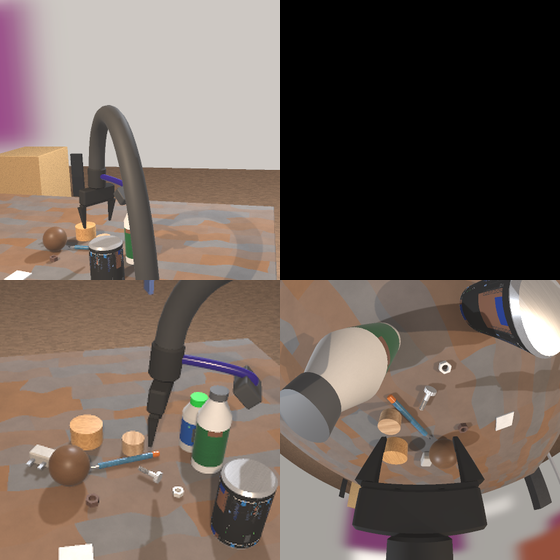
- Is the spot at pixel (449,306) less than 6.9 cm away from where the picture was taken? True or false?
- false
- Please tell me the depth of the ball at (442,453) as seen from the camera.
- 24.2 cm
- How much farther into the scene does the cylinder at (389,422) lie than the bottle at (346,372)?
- 16.1 cm
